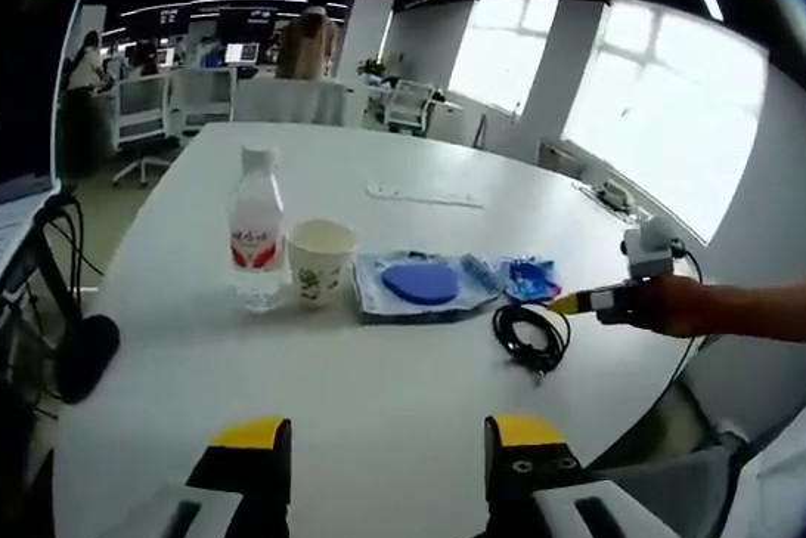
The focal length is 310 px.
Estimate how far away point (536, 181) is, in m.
1.159
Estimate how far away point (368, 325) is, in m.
0.344
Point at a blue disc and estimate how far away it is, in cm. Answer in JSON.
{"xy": [430, 285], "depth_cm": 40.6}
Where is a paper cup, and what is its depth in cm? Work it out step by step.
Position in the image: (322, 246)
Edge pixels: (304, 303), (327, 220)
Size in the image = √((327 − 304)² + (303 − 220)²) = 86 px
Physical size ≈ 9.4 cm
Depth = focal length × physical size ÷ size in the image = 310 × 9.4 ÷ 86 = 33.9 cm
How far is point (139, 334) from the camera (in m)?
0.249
